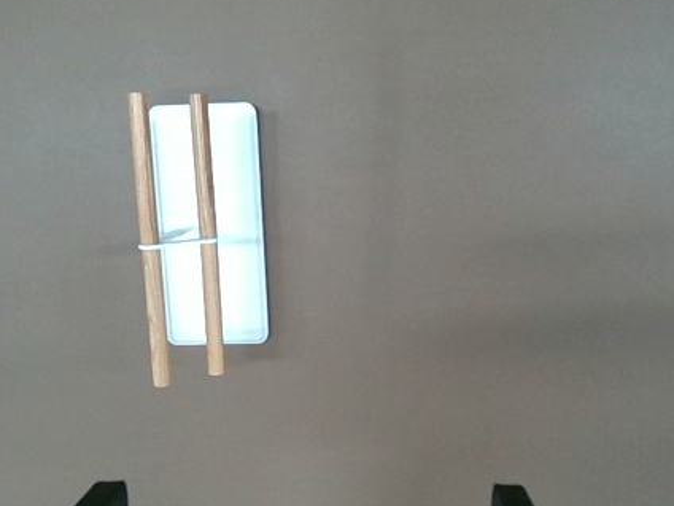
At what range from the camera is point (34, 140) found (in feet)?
2.069

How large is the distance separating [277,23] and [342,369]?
351mm

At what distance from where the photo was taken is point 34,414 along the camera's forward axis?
2.192 ft

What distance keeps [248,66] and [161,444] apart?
0.409m

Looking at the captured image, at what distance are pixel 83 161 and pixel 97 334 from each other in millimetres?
180

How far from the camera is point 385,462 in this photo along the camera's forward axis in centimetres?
65.4

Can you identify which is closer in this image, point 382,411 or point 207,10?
point 207,10

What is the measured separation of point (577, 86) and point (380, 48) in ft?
0.635

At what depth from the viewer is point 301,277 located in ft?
2.079

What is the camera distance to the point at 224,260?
2.050ft

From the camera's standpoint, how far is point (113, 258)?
0.641 m

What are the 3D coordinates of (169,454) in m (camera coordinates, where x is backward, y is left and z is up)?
(-0.666, 0.184, -0.221)

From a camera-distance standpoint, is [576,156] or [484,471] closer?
[576,156]

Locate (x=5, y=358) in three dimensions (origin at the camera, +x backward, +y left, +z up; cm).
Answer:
(-66.2, 35.7, -11.4)

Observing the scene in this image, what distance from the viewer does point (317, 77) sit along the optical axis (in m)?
0.608

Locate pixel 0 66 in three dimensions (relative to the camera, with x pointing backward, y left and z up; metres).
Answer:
(-0.623, 0.333, 0.184)

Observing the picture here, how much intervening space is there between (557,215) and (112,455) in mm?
538

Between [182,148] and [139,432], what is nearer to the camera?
[182,148]

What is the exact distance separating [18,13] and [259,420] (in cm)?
47.4

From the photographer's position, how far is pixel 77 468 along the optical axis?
67.4 centimetres

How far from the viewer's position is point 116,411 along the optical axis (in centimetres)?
66.3
